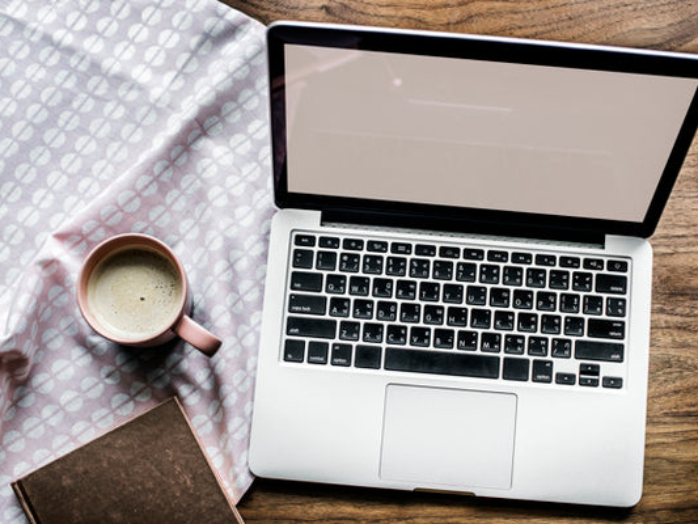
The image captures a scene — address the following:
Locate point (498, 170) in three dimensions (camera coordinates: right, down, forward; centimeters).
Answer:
(13, -8, 67)

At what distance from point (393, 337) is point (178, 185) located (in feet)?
0.89

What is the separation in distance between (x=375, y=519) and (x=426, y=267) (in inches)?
9.7

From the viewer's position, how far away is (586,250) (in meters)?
0.71

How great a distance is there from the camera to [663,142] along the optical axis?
629 millimetres

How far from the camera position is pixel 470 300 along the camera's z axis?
2.33ft

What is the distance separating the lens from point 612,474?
70 cm

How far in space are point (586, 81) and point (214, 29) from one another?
15.4 inches

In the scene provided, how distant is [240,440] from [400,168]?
0.30 m

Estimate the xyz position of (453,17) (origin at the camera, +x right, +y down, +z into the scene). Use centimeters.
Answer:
(11, -26, 78)

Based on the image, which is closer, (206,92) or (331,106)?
(331,106)

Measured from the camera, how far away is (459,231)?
721mm

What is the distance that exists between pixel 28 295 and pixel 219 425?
22cm

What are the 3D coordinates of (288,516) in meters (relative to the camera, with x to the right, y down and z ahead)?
(-0.06, 0.24, 0.71)

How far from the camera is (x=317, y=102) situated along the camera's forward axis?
2.08 ft

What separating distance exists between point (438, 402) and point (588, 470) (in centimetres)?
15

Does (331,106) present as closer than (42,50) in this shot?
Yes

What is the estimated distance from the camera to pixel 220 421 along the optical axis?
727 mm

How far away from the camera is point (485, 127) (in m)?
0.64

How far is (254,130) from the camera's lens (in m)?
0.77
